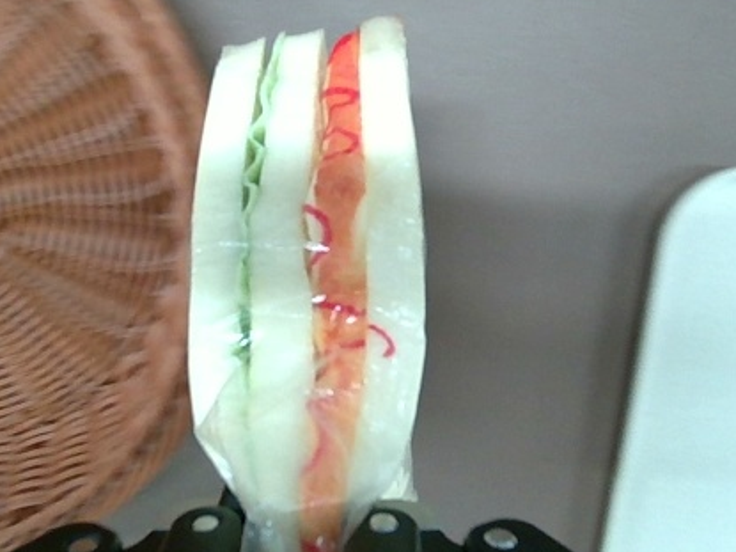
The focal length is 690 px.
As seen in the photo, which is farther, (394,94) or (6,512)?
(6,512)

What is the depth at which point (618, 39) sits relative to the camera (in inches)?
10.71

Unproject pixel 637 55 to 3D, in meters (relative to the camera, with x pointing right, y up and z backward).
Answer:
(0.108, 0.088, -0.273)

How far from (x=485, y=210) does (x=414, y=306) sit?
0.545 feet

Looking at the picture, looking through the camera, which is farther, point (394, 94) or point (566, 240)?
point (566, 240)

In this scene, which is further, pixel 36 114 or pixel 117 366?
pixel 117 366

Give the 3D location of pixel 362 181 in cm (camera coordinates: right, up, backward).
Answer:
(-0.1, 2.0, -14.6)

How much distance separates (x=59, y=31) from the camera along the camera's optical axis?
265 mm

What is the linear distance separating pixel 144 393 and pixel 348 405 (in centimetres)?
17.5

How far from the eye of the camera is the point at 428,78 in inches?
10.99

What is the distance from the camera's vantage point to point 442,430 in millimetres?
320

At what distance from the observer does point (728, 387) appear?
1.009 ft

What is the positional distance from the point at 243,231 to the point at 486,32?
0.571ft

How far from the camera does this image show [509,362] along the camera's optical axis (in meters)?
0.31

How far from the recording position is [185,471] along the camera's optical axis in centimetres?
33.1

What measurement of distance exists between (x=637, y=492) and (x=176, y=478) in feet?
0.71

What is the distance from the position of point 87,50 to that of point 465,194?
0.16 meters

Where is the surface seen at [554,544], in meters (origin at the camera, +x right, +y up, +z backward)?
(0.030, -0.043, -0.113)

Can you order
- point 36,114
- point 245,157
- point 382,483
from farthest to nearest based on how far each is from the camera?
point 36,114 > point 245,157 > point 382,483

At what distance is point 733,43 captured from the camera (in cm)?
27.1

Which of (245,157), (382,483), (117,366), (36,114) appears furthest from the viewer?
(117,366)

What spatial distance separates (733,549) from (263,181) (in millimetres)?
305

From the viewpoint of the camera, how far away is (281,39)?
173 millimetres
